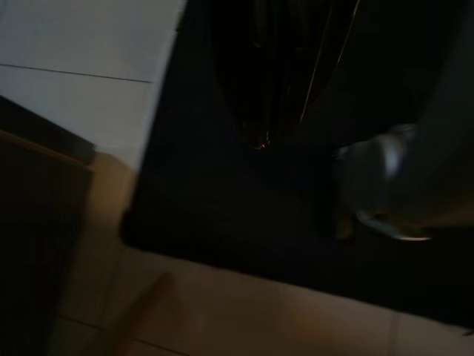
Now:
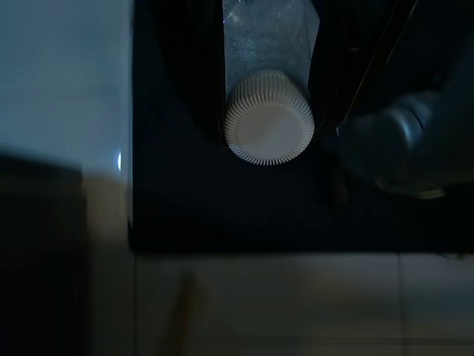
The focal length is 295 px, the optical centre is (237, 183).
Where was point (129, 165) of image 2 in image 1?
[140, 154]
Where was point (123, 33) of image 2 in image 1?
[166, 36]
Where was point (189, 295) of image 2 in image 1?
[157, 290]
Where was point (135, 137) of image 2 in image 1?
[152, 129]
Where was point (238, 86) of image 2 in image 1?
moved
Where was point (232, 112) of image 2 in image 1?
moved
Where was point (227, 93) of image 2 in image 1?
moved
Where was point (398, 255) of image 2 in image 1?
[394, 311]
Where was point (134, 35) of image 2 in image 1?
[175, 39]
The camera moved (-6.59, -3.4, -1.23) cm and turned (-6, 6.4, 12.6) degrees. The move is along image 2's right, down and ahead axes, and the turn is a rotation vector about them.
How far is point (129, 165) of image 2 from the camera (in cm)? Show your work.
In image 1: (140, 154)
Lens distortion: small
Corrected for the turn = (140, 154) rotated by (6, -6.4, -12.6) degrees = (93, 148)
Shift in x = 93 - 129 = -36 px
Pixels from centre = 93 - 237 = -144 px
Depth = (focal length · move right - pixels from centre · move ahead) / shift = (295 · (-6.59) - (-144) · (-1.23)) / (-36) = (-1944.05 - 177.12) / (-36) = -2121.17 / (-36) = 58.9 cm
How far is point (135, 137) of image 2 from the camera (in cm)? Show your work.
In image 1: (152, 129)
Lens distortion: small
Corrected for the turn = (152, 129) rotated by (6, -6.4, -12.6) degrees = (99, 119)
Shift in x = 99 - 135 = -36 px
Pixels from centre = 99 - 237 = -138 px
Depth = (focal length · move right - pixels from centre · move ahead) / shift = (295 · (-6.59) - (-138) · (-1.23)) / (-36) = (-1944.05 - 169.74) / (-36) = -2113.79 / (-36) = 58.7 cm
